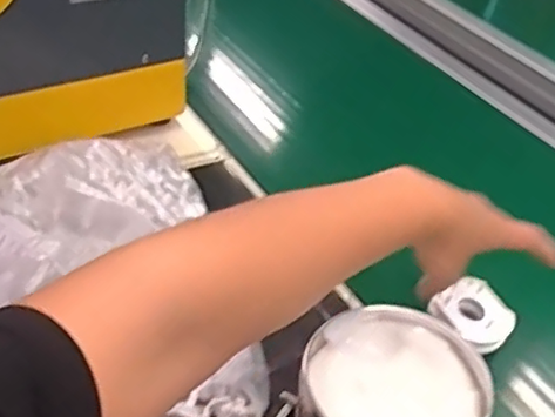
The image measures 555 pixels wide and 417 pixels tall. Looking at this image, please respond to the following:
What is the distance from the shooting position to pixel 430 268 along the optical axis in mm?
547

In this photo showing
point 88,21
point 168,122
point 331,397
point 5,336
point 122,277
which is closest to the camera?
point 5,336

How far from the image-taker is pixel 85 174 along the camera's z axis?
2.158ft

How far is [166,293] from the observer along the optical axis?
341 millimetres

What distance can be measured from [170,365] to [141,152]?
416mm

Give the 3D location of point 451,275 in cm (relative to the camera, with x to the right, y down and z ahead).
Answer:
(13.8, 5.3, 57.3)

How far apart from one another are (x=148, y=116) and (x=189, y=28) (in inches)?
4.57

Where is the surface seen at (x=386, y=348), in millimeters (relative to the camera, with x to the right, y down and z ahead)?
(82, 105, 544)

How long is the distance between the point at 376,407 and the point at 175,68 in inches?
18.73

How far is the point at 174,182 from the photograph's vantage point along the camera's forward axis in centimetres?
71.1

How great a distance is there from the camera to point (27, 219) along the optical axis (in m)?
0.62

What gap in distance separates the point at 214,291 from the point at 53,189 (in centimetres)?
32.8

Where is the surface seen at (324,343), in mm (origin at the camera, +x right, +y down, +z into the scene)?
(35, 100, 534)

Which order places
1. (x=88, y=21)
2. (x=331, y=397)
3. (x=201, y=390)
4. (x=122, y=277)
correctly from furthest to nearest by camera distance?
(x=88, y=21)
(x=201, y=390)
(x=331, y=397)
(x=122, y=277)

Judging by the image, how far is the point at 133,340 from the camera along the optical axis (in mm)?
323

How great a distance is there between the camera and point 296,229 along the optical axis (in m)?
0.40

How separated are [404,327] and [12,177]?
1.203ft

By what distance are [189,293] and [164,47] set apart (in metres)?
0.50

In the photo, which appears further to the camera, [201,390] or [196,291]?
[201,390]

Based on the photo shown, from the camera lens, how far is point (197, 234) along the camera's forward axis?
1.206ft

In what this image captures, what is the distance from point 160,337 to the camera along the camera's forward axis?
0.33m

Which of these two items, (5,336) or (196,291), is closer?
(5,336)

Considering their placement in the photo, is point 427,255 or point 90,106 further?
point 90,106
